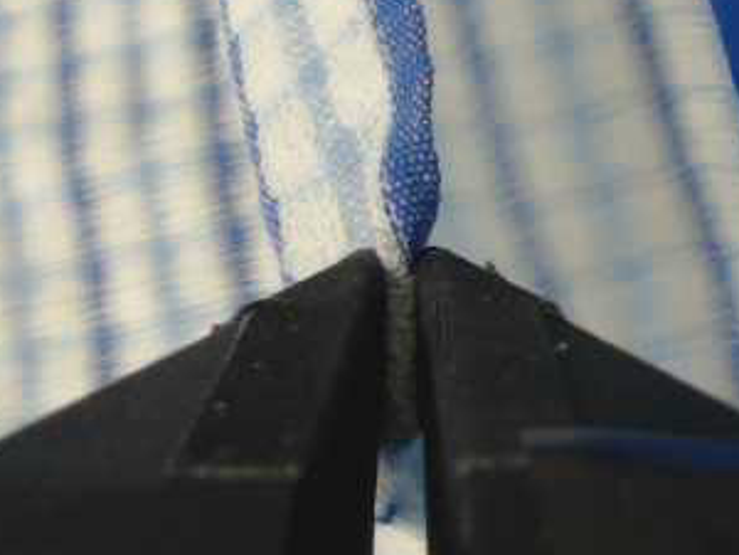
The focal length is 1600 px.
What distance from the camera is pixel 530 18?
0.266m

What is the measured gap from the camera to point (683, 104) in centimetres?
25.6

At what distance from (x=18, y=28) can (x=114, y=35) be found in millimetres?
19

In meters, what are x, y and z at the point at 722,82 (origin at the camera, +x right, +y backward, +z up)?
(0.057, -0.256, 0.031)

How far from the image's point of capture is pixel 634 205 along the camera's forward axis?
25.3cm

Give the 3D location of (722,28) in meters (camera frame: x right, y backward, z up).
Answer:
(0.058, -0.259, 0.041)

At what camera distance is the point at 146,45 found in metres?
0.279

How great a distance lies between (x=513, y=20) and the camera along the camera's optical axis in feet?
0.874

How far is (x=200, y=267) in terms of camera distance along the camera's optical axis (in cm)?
26.5

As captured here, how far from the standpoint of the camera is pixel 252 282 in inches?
10.30

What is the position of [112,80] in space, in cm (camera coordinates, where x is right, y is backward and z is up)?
(-4.5, -27.9, 3.4)

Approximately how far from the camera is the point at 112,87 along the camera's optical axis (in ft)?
0.913

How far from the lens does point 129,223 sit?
27.1cm
